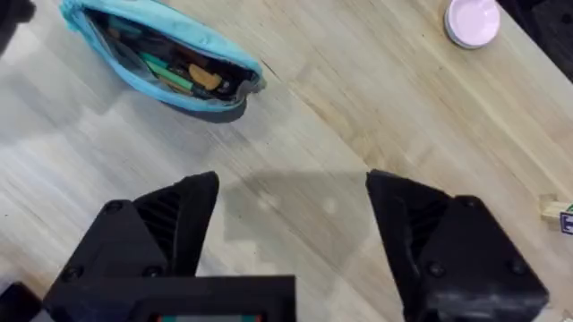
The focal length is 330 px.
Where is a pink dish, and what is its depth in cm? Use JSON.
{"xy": [472, 14], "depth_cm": 46.3}
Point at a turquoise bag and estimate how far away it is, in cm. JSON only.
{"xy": [148, 12], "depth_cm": 36.0}
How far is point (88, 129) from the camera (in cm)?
41.4
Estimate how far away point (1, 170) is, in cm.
40.1
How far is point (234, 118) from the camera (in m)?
0.436
